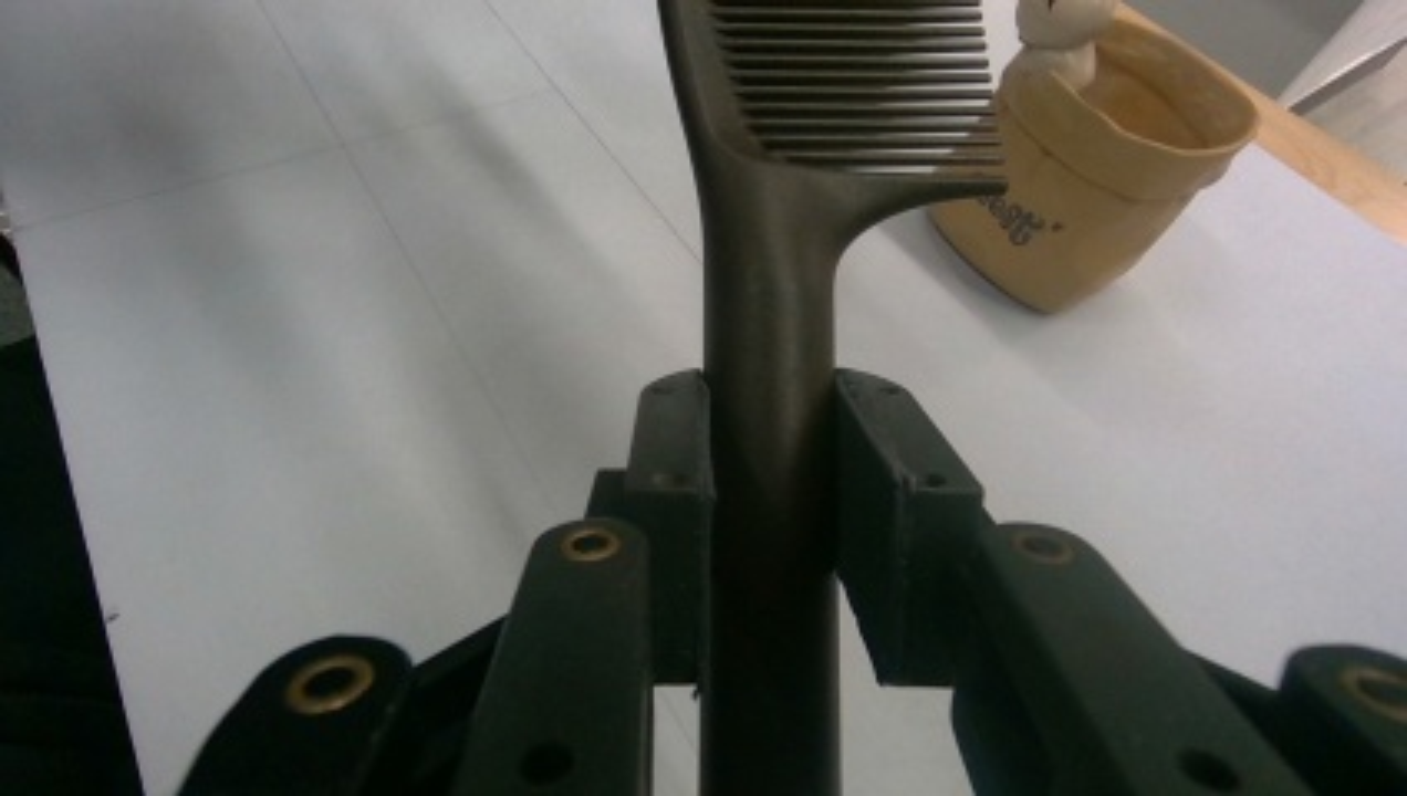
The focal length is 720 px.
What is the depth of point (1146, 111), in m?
0.257
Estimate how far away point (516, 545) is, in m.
0.201
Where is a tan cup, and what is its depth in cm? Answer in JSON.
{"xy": [1119, 144], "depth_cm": 21.8}
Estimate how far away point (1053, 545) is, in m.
0.068
